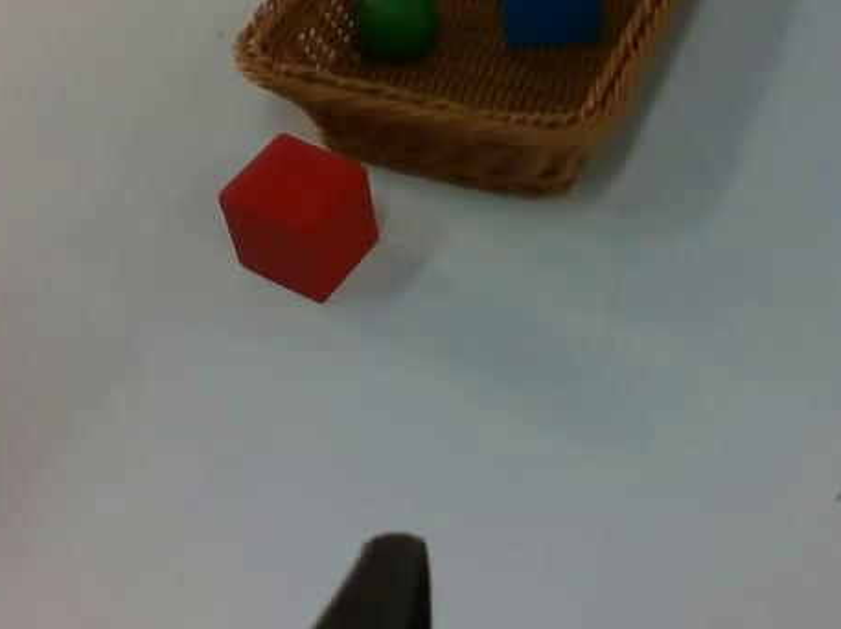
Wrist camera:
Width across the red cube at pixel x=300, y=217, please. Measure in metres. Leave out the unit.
0.065

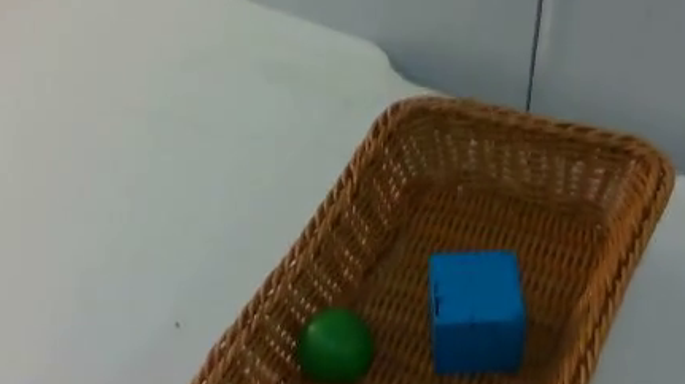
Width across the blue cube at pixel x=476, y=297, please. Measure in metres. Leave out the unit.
0.050

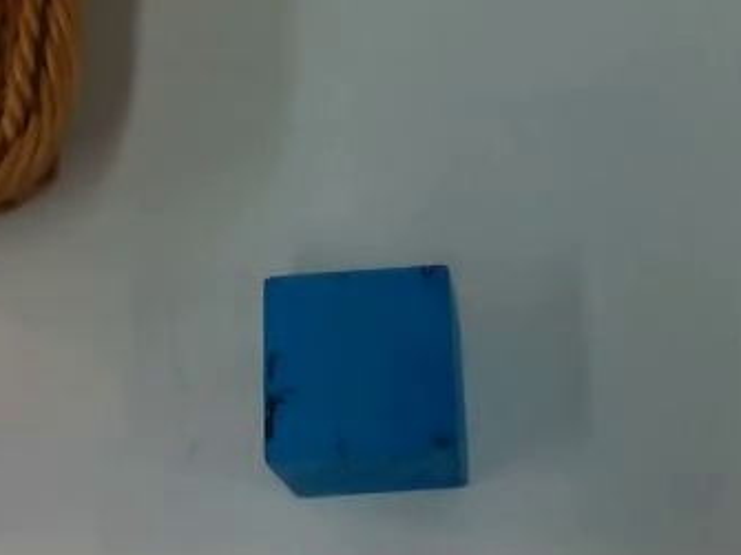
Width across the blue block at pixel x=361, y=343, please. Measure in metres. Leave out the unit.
0.050

